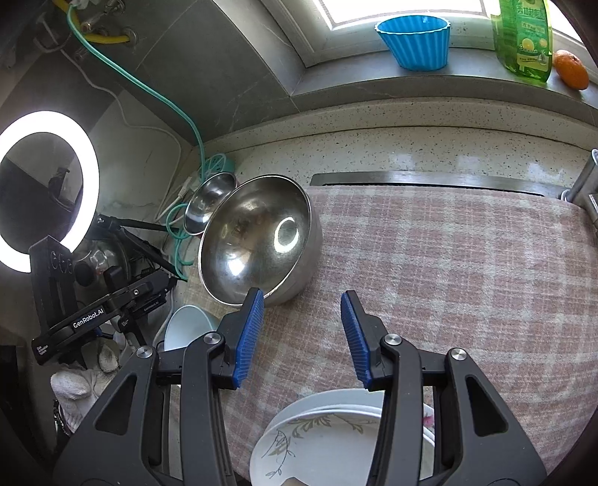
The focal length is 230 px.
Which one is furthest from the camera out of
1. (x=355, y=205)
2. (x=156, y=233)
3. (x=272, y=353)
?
(x=156, y=233)

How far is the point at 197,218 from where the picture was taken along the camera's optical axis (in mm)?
345

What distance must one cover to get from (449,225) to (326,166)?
0.702ft

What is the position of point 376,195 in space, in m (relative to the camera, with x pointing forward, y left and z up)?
(0.257, -0.089, 0.048)

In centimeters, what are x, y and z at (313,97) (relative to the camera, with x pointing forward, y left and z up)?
(33.1, -2.2, 23.1)

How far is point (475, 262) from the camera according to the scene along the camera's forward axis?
0.171 metres

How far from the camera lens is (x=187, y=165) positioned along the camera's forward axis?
21.63 inches

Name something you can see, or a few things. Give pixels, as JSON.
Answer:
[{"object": "orange", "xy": [571, 70]}, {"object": "blue cup", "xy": [415, 41]}, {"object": "green soap bottle", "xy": [523, 41]}]

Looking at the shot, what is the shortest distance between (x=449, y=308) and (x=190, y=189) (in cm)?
49.2

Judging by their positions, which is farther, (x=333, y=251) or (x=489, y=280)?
(x=333, y=251)

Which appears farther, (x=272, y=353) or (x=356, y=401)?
(x=272, y=353)

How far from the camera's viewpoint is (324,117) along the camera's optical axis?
1.151ft

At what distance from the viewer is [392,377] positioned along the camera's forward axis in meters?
0.062

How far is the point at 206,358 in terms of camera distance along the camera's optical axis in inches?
2.56

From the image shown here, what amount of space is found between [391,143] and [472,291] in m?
0.242

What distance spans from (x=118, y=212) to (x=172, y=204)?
0.519 ft

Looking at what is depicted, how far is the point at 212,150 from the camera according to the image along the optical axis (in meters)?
0.540

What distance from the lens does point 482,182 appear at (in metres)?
0.216
